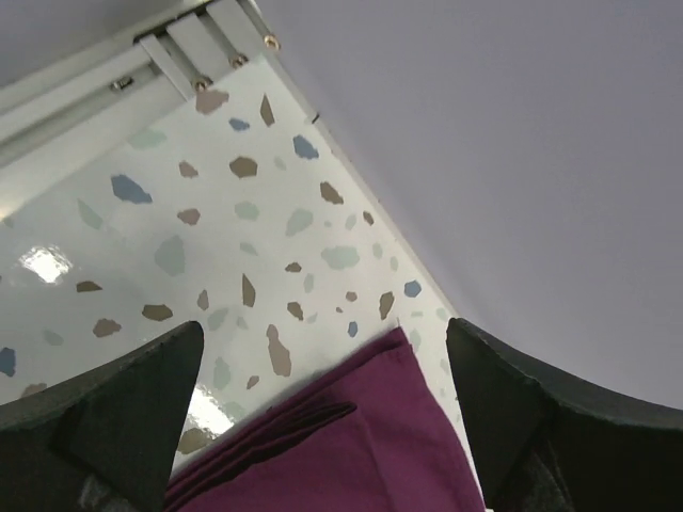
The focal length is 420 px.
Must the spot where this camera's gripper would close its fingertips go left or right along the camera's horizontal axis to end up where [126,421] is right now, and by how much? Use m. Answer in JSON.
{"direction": "left", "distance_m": 0.043}

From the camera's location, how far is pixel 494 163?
0.722 ft

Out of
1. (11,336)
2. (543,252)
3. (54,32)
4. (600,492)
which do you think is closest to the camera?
(600,492)

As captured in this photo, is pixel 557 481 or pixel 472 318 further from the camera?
pixel 472 318

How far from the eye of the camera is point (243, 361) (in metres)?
0.228

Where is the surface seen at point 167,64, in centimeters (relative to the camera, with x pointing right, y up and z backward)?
(-10.2, 11.0, -23.2)

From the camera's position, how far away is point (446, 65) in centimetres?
19.9

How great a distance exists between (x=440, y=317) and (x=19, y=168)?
265 mm

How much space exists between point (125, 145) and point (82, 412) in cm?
16.2

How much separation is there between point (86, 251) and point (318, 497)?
0.184 m

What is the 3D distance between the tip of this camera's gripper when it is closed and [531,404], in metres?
0.078

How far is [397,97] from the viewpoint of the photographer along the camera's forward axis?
0.756ft

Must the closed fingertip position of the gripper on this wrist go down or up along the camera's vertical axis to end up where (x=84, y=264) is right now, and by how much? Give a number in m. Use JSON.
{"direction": "up", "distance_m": 0.022}

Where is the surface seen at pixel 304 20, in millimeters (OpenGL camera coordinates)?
(-25, 137, -236)

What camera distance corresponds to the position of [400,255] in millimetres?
294

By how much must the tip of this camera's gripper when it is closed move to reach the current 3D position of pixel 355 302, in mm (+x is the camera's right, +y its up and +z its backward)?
(13, -3, -121)

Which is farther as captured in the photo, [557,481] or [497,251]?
[497,251]

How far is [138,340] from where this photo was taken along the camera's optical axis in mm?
200

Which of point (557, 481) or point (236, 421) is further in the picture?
point (236, 421)

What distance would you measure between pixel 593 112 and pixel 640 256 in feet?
0.260

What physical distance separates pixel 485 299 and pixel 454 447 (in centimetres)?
11.0

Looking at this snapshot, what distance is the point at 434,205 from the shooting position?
27.2cm

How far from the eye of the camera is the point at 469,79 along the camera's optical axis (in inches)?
7.73

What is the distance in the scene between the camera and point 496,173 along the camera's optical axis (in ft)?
0.733

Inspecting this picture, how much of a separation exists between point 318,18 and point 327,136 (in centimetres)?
6.7

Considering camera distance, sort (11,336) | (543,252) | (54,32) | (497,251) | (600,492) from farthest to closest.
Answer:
(497,251) → (543,252) → (54,32) → (11,336) → (600,492)

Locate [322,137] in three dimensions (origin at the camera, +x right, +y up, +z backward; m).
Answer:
(-0.017, 0.079, -0.268)
